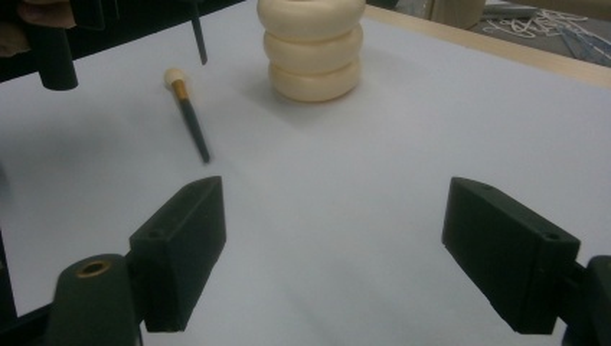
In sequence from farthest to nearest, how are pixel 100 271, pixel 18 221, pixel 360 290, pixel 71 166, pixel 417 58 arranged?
pixel 417 58 > pixel 71 166 > pixel 18 221 > pixel 360 290 > pixel 100 271

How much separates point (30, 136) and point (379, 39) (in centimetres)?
42.7

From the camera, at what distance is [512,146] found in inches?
10.47

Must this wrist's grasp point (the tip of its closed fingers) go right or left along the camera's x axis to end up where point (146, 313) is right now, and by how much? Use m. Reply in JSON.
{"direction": "left", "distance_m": 0.044}

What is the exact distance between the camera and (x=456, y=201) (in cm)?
9.2

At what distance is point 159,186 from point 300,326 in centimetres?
16.6

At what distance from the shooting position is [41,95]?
38.4 cm

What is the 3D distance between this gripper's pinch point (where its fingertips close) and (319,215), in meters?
0.122

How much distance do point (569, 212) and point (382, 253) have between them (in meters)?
0.136

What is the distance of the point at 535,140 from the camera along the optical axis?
0.269m

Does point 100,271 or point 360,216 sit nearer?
point 100,271

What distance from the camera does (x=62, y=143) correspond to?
0.315m

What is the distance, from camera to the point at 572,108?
0.966ft

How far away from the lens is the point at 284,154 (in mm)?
280

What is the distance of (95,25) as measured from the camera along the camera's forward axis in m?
0.217

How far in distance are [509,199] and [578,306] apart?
0.091 feet

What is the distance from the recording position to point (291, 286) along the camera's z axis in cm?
19.5

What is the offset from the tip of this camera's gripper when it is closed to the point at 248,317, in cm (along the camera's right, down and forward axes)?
(-4.2, 7.9, 7.2)

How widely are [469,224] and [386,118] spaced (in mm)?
230

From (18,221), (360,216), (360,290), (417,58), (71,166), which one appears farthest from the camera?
(417,58)

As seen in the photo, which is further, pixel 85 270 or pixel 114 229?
pixel 114 229

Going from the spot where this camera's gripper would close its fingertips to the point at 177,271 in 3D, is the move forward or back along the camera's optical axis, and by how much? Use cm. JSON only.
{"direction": "back", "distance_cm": 4.4}

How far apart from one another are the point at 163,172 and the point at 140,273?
0.749 ft

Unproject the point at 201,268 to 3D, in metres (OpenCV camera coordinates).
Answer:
(-0.026, 0.024, 0.079)

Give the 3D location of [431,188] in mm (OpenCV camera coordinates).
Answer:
(98, 12, 241)

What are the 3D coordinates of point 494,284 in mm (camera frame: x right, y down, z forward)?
(48, 28, 78)

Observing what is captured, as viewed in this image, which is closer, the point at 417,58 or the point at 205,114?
the point at 205,114
